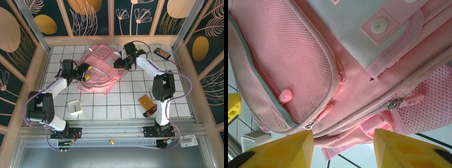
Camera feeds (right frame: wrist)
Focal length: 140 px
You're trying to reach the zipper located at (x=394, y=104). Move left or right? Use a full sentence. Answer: To bring the tool in line with the zipper located at (x=394, y=104), nudge it right.
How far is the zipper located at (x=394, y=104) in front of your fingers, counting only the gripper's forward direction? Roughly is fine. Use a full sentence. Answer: Moving straight along its axis, the tool tip reaches the level of the zipper located at (x=394, y=104) after 0.04 m.
